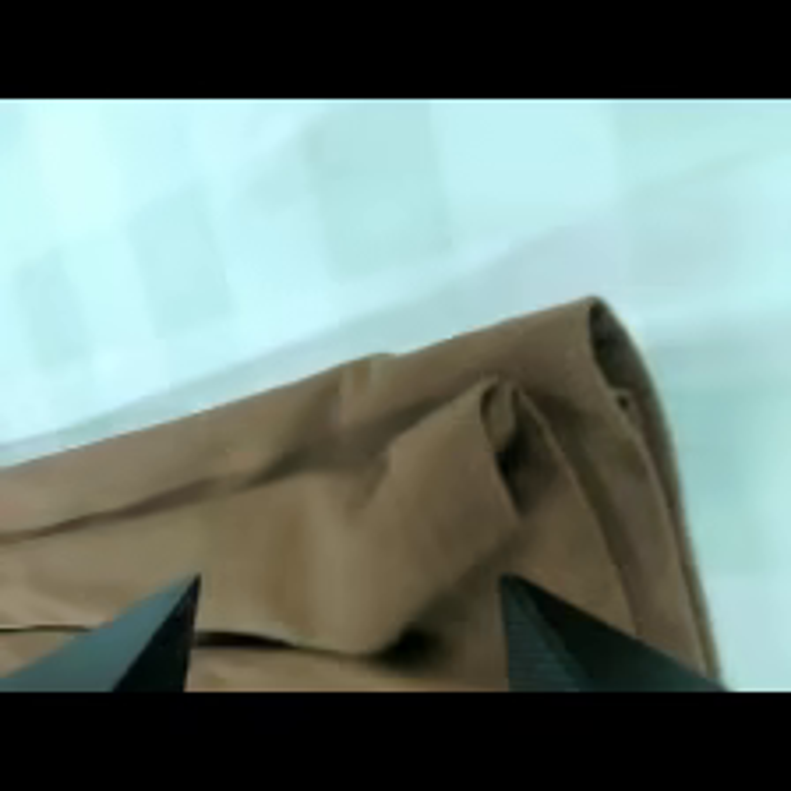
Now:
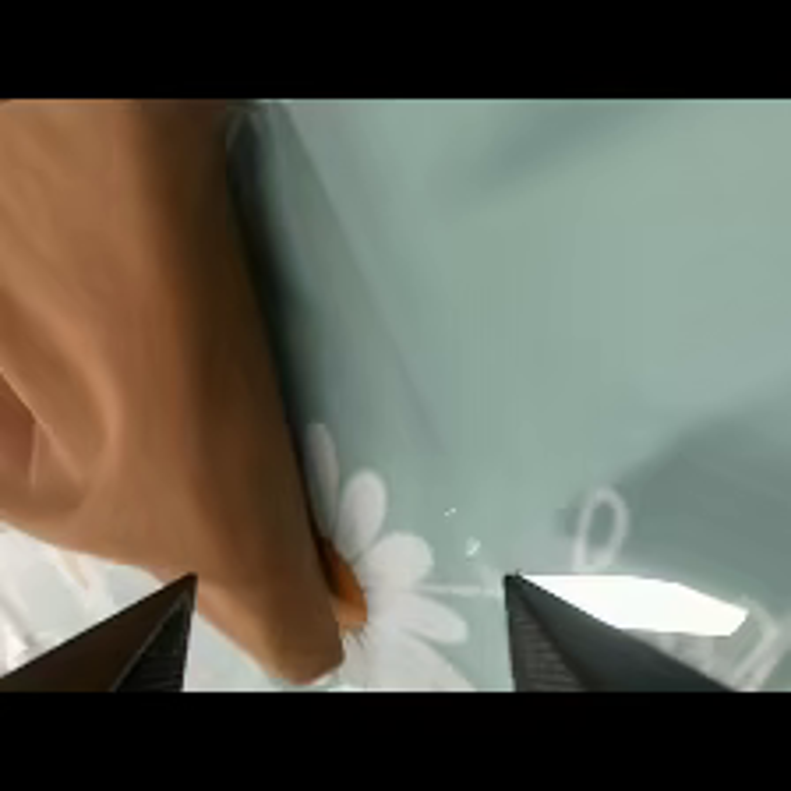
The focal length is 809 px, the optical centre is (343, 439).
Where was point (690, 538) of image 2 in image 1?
out of view
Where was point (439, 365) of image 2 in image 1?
out of view
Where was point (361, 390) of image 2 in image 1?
out of view
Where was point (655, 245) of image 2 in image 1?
out of view
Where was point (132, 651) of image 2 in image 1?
on the gripper
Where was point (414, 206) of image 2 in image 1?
out of view
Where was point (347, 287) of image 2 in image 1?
out of view
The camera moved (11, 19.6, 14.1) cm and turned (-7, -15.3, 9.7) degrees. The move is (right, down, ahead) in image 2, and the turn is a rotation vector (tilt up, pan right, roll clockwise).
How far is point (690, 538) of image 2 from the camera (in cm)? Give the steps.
Match in image 1: out of view, so can't triangulate
Estimated depth: about 14.5 cm
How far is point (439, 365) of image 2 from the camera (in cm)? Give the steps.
Match in image 1: out of view, so can't triangulate
Estimated depth: about 17.4 cm
